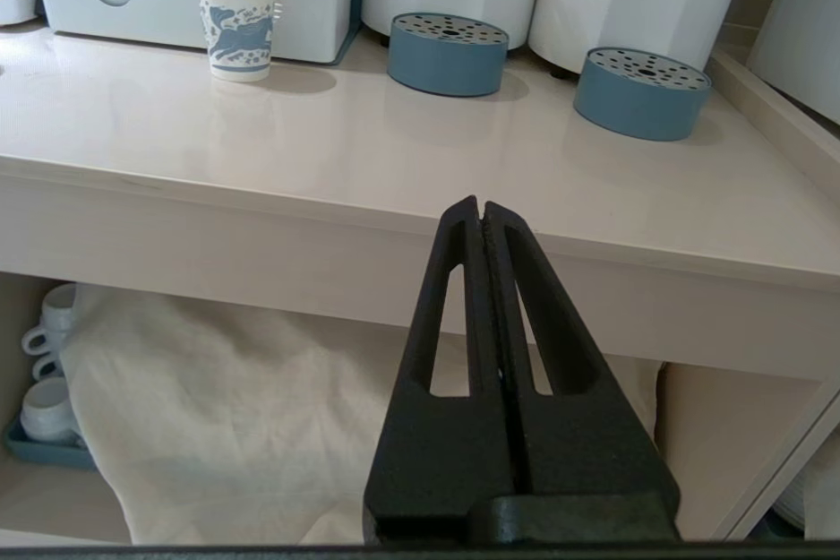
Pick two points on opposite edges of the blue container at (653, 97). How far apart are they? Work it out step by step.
True size ~ 11.3 cm
Endpoints: (579, 79), (700, 109)
Size in the image = sqrt((700 - 579)**2 + (109 - 79)**2) = 125 px
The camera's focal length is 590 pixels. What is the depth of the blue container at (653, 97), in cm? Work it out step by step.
Depth = focal length * true size / size in the image = 590 * 11.3 / 125 = 53.3 cm
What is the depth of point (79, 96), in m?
0.463
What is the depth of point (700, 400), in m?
0.641
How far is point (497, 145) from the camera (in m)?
0.487
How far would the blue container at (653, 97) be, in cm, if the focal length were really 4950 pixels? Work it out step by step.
Depth = focal length * true size / size in the image = 4950 * 11.3 / 125 = 447.5 cm
